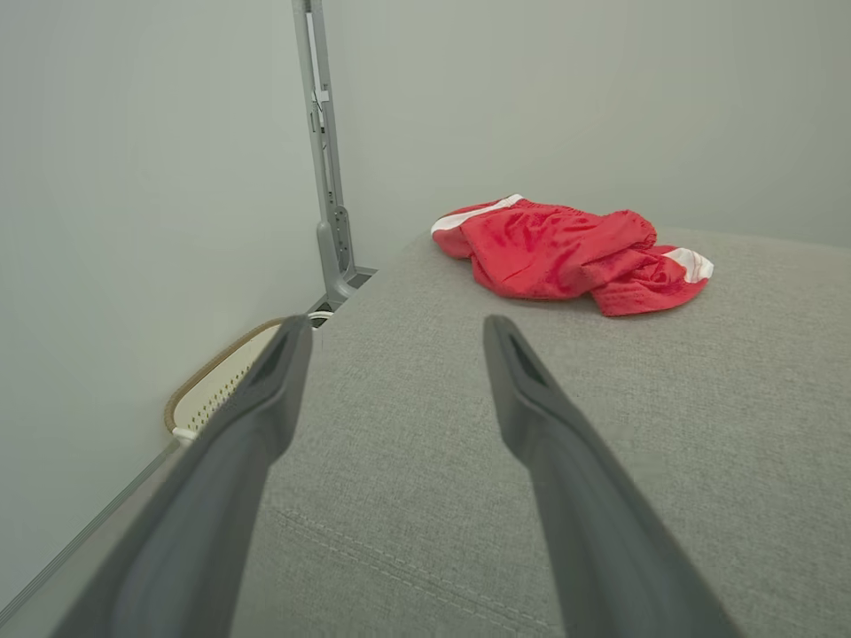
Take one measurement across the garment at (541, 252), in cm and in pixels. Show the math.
True size ≈ 25.6 cm
Edge pixels: (432, 237), (710, 275)
Apparent size = √((710 − 432)² + (275 − 237)²) = 281 px
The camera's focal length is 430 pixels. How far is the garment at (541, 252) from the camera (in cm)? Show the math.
Depth = focal length × true size / apparent size = 430 × 25.6 / 281 = 39.2 cm
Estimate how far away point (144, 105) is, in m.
0.513
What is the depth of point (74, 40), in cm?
42.8
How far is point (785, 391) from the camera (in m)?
0.262
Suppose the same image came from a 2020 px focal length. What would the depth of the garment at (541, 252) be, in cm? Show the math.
Depth = focal length × true size / apparent size = 2020 × 25.6 / 281 = 184.0 cm
